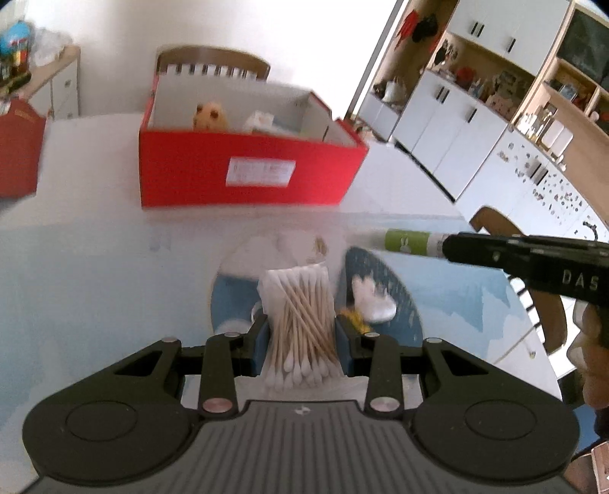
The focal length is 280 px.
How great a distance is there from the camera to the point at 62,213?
0.253 m

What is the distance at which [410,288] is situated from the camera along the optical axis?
14.01 inches

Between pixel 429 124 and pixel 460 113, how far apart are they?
1.129ft

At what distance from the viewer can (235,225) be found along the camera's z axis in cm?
33.0

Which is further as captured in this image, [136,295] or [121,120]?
[121,120]

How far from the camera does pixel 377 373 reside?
74 mm

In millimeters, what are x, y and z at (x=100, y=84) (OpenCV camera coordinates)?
(-792, -666, 764)

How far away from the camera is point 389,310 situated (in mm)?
290

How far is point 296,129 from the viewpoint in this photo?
1.665 ft

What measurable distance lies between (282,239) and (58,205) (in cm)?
29.6

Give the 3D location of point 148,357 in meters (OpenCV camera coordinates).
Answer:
(-0.051, 0.035, 0.081)

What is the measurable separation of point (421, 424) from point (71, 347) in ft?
0.854

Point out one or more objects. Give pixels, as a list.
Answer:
- blue round mat [395, 288]

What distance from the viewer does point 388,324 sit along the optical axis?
1.001 feet

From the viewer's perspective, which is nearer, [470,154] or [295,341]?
[295,341]

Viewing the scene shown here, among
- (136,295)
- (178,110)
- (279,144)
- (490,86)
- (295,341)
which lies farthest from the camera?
(490,86)

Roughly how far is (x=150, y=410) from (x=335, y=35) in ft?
4.467

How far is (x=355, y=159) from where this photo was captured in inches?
13.79
